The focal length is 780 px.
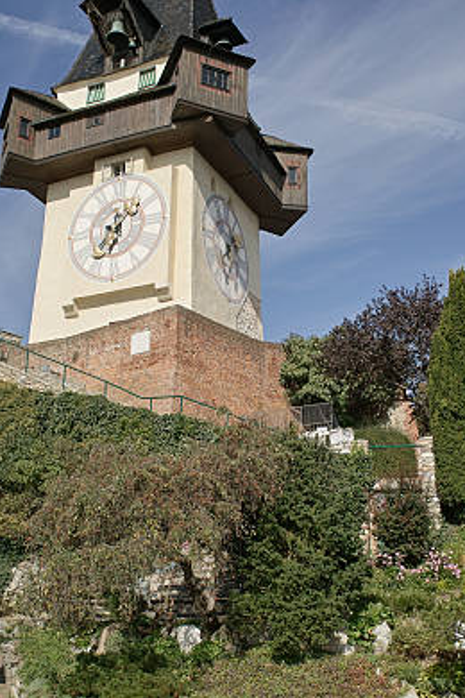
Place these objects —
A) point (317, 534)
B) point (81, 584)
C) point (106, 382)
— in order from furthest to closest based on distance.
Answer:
point (106, 382) → point (317, 534) → point (81, 584)

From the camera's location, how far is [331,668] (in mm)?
11563

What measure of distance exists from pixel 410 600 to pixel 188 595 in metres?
4.14

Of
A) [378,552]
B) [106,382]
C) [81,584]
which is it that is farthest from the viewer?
[106,382]

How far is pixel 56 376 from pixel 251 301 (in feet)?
27.0

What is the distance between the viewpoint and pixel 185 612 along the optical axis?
14212mm

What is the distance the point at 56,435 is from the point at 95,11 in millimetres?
17221

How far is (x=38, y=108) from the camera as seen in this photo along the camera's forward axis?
90.2 ft

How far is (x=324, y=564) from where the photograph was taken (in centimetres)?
1290

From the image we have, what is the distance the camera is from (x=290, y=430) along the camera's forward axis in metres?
15.0

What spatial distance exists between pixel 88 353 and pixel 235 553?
11.1 m

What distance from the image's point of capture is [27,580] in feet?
40.5

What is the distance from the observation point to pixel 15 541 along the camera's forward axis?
1619 centimetres

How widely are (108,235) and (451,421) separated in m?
12.6

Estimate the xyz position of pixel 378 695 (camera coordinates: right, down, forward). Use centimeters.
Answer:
(201, 477, 1055)

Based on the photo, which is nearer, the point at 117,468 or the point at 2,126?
the point at 117,468

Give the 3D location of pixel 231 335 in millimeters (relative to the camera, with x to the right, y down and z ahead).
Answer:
(-29, -390, 23549)

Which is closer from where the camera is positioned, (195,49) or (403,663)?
(403,663)

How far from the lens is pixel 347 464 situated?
16.0 m

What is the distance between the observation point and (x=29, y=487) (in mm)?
16855

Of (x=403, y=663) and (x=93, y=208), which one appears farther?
(x=93, y=208)

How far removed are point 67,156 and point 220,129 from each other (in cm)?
524

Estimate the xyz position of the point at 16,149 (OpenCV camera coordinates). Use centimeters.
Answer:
(-718, -662, 2650)
